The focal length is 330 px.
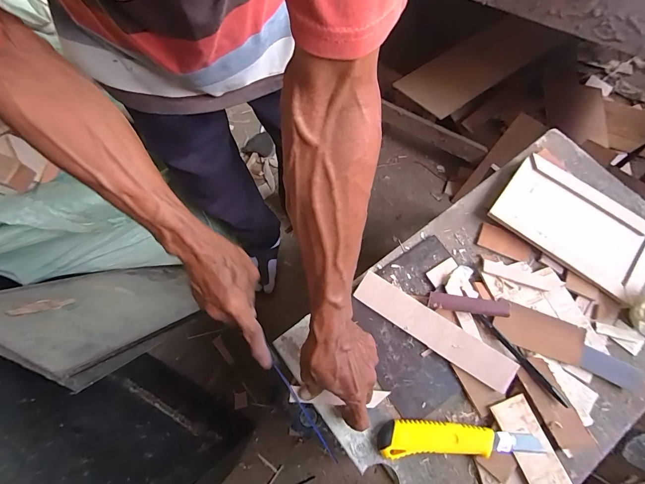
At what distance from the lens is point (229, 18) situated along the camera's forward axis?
0.376 m

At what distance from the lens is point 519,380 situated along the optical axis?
0.412m

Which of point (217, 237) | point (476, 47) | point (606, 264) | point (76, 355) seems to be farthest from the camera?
point (476, 47)

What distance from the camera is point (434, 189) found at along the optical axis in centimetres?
117.5

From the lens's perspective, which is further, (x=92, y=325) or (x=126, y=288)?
(x=126, y=288)

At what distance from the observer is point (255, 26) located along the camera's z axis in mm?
408

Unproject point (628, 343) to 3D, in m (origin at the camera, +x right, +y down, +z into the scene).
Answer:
(0.404, 0.134, 0.439)

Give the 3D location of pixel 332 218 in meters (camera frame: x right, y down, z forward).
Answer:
(0.008, -0.020, 0.278)

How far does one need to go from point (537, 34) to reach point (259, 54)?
3.272 ft

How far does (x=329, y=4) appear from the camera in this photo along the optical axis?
0.578ft

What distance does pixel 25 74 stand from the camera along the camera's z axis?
0.271 meters

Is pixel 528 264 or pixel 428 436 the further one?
pixel 528 264

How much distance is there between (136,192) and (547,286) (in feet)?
1.704

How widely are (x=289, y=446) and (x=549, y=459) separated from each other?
68.3 cm

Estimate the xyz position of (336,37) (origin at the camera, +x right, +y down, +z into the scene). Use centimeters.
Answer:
(0.8, -11.7, 19.1)

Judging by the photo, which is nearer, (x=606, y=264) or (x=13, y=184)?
(x=606, y=264)

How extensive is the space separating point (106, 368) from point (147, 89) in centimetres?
42.8

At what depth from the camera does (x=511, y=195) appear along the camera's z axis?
1.610 ft

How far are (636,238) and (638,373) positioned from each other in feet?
0.601

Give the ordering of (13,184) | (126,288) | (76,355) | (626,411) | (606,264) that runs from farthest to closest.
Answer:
1. (126,288)
2. (13,184)
3. (76,355)
4. (606,264)
5. (626,411)

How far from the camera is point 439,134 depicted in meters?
1.095

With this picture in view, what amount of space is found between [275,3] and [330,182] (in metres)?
0.291

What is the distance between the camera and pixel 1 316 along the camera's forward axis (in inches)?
21.29
